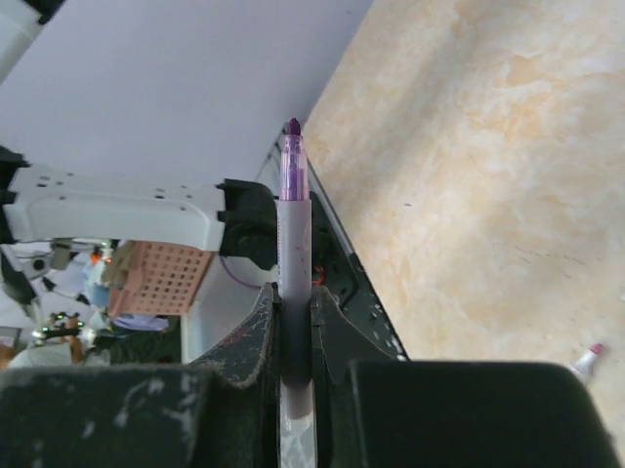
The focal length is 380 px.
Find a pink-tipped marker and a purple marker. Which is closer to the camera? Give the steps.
Pink-tipped marker: pixel (582, 366), depth ≈ 23.2 cm
Purple marker: pixel (294, 204), depth ≈ 11.9 cm
Depths: 11.9 < 23.2
Closer to the camera: purple marker
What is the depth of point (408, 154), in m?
0.416
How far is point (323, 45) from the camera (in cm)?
64.3
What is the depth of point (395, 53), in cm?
47.9
